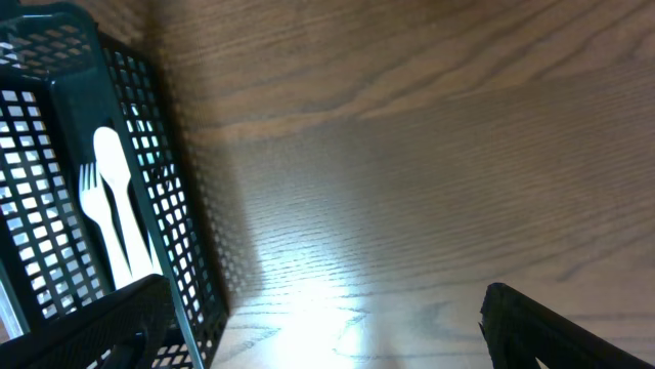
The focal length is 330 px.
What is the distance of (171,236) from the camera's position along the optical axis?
25.3 centimetres

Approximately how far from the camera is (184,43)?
0.284 metres

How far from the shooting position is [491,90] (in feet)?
0.895

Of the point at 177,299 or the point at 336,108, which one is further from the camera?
the point at 336,108

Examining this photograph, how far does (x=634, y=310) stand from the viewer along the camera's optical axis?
0.974ft

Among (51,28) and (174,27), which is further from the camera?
(174,27)

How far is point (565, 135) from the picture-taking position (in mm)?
275

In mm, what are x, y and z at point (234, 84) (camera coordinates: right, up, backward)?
(-78, 85, -287)

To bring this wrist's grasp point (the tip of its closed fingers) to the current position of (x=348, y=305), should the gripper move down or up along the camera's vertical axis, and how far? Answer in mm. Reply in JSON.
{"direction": "down", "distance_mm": 83}

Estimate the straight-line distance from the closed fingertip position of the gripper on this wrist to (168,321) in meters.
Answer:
0.046

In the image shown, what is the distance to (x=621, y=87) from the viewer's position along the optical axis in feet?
0.869

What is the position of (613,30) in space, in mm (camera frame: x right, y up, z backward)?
(226, 119, -258)

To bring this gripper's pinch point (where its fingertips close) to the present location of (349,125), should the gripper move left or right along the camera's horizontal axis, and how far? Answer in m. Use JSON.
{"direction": "right", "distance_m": 0.022}

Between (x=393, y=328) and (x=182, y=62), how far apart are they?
1.021ft

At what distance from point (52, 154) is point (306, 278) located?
0.253 metres

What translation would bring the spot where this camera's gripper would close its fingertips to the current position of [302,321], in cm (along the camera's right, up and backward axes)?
(-2.1, -10.0, -22.9)

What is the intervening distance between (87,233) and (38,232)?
0.043m

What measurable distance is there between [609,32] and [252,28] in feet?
0.935

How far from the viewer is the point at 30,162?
0.271 meters

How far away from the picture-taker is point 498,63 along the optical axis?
268 mm

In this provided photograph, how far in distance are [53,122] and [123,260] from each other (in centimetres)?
13.9

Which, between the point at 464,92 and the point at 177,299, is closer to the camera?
the point at 177,299

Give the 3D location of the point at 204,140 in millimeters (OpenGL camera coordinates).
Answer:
(-108, 38, -299)

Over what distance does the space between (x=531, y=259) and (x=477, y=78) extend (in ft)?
0.551

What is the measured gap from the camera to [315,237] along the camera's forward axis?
30.7 centimetres
